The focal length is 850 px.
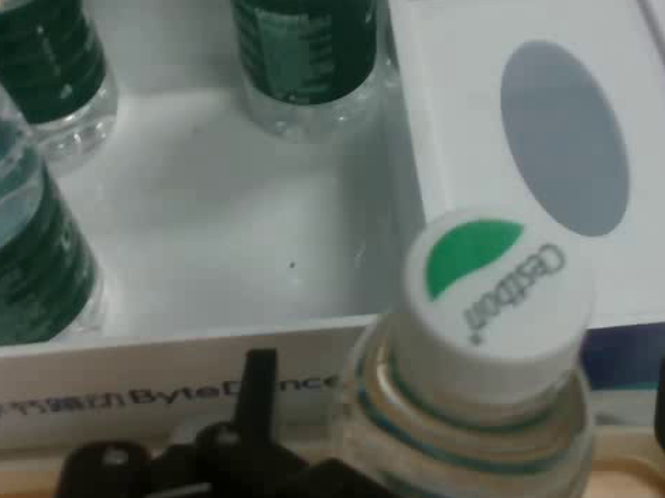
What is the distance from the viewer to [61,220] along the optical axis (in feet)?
0.95

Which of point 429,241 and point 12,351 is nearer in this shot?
point 429,241

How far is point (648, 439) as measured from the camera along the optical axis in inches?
12.12

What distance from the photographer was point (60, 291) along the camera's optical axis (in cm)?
30.1

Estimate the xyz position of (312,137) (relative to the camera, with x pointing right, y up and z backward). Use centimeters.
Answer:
(-0.9, 5.1, -39.1)

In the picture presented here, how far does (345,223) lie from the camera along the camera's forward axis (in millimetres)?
376

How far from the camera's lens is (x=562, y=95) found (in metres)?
0.31

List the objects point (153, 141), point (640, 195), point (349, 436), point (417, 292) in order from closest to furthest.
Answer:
point (417, 292) → point (349, 436) → point (640, 195) → point (153, 141)

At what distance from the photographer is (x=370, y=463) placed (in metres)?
0.18

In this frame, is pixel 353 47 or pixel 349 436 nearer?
pixel 349 436

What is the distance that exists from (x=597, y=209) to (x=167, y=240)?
0.18m

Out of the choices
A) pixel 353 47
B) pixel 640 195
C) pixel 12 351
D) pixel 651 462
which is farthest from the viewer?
pixel 353 47

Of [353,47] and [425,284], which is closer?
[425,284]

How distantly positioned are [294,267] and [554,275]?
0.23 m

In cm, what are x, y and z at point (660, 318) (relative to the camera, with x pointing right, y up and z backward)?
(10.1, -2.1, -26.7)

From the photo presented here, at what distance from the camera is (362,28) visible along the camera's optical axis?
0.34 meters

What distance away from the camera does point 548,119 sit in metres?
0.31

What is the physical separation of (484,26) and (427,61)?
29mm

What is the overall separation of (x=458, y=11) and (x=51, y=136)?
18.5 centimetres

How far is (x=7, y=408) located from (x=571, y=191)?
206 millimetres

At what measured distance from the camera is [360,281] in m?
0.36

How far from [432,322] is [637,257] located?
160 mm

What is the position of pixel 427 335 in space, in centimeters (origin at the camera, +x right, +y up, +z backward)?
(1.6, -1.4, -14.3)
